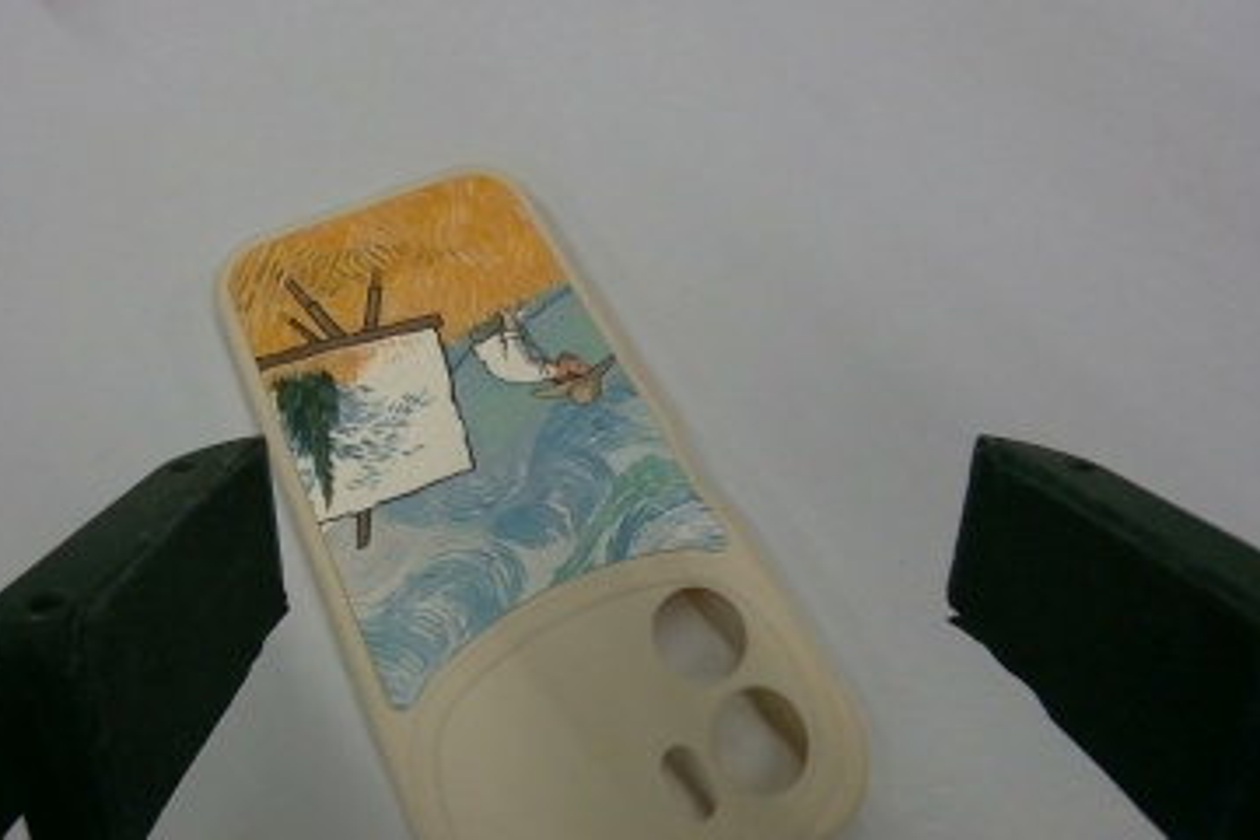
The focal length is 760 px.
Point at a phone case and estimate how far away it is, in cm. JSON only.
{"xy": [526, 526], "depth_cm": 15.1}
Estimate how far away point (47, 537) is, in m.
0.160
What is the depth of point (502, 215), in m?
0.188
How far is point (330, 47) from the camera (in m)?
0.230
